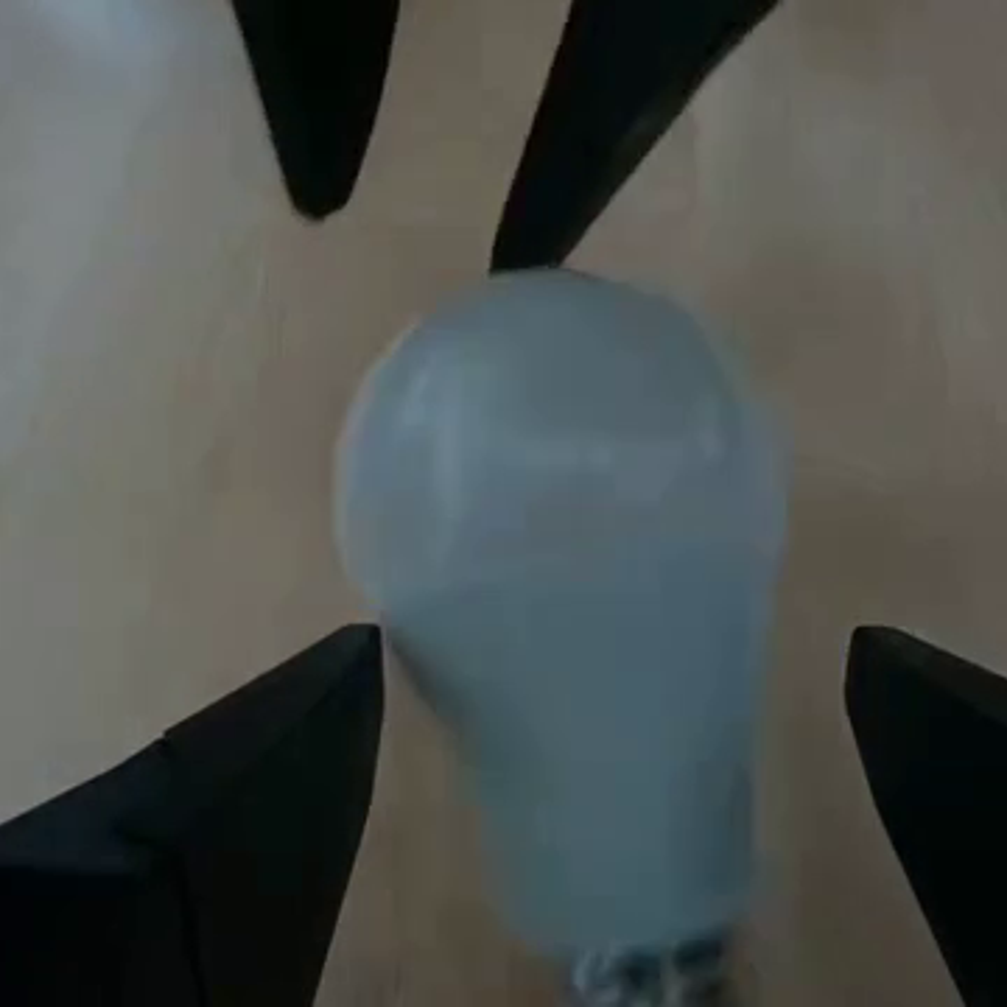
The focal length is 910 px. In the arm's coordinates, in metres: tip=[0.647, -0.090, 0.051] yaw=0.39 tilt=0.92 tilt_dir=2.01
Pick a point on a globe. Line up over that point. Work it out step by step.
Globe: at (555, 563)
Where the gripper would land: (616, 668)
Offset right in the picture ≈ -0.007 m
Offset up in the picture ≈ 0.009 m
Picture right, in the arm's axes = (cos(yaw), sin(yaw)) = (cos(0.39), sin(0.39)) = (0.925, 0.380)
Picture up, in the arm's axes = (-sin(yaw), cos(yaw)) = (-0.380, 0.925)
Move = offset right × picture right + offset up × picture up = -0.007 × (0.925, 0.380) + 0.009 × (-0.380, 0.925) = (-0.010, 0.006) m
New position = tip + move = (0.647, -0.090) + (-0.010, 0.006) = (0.637, -0.084) m
Distance to move = √((-0.010)² + 0.006²) = 0.012 m
Already lined up (within 0.02 m)? 0.012 < 0.02, so yes
